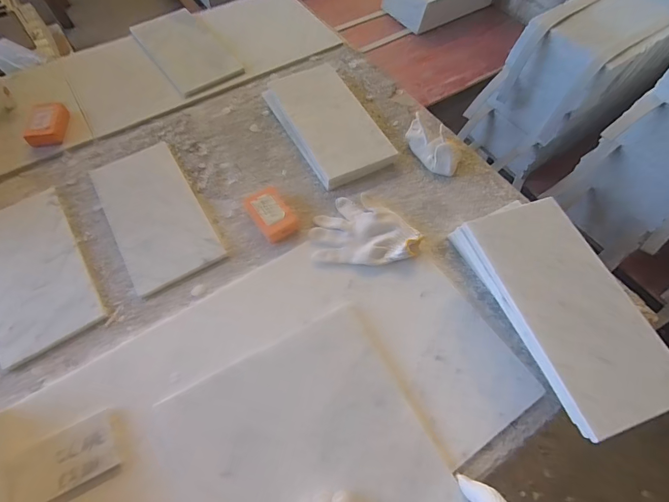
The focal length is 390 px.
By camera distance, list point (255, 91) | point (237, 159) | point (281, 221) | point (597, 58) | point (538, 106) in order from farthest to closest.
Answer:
1. point (538, 106)
2. point (597, 58)
3. point (255, 91)
4. point (237, 159)
5. point (281, 221)

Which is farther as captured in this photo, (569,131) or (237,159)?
(569,131)

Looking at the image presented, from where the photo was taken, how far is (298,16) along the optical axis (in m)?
0.991

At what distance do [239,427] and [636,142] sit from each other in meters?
1.370

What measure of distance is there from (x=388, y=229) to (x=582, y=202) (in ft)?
3.522

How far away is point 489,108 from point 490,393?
1.260m

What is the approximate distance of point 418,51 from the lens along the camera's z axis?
6.162 feet

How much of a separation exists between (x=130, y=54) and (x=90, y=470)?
0.803 m

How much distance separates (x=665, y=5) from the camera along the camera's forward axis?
4.369ft

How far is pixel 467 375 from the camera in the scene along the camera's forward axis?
56.8cm

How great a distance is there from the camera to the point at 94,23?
84.62 inches

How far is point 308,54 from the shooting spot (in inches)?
36.90

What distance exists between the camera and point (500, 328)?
62.1 cm

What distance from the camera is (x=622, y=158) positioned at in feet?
4.070

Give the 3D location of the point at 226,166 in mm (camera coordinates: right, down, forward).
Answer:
(-211, -166, 763)

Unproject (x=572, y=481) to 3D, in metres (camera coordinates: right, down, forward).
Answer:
(0.744, 0.721, 1.215)

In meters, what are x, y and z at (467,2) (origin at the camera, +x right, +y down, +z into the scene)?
(0.668, -1.248, 1.952)

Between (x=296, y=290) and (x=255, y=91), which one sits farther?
(x=255, y=91)

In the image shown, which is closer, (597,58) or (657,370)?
(657,370)

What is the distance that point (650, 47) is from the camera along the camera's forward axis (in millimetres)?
1251

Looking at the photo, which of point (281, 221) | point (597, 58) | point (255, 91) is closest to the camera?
point (281, 221)

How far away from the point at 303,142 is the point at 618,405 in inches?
25.34

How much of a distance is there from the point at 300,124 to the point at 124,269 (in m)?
0.423
